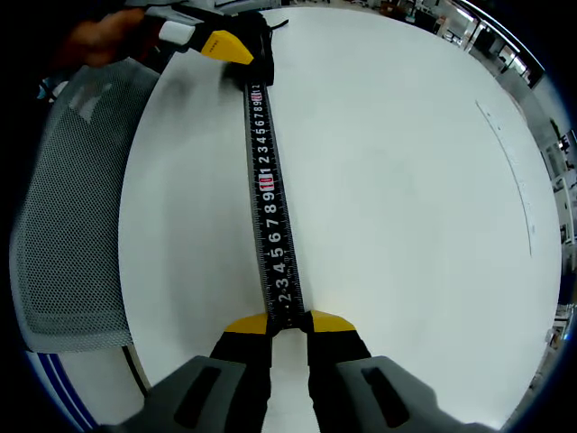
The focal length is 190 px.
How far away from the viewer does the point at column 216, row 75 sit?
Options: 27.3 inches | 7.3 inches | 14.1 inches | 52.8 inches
7.3 inches

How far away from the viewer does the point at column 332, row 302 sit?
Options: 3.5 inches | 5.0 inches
5.0 inches

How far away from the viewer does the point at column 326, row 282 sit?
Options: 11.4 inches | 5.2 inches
5.2 inches

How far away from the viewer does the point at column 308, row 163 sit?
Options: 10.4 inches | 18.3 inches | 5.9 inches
5.9 inches

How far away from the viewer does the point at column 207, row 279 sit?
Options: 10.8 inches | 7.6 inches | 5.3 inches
5.3 inches

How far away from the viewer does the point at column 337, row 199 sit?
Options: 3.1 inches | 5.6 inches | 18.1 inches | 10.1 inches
5.6 inches

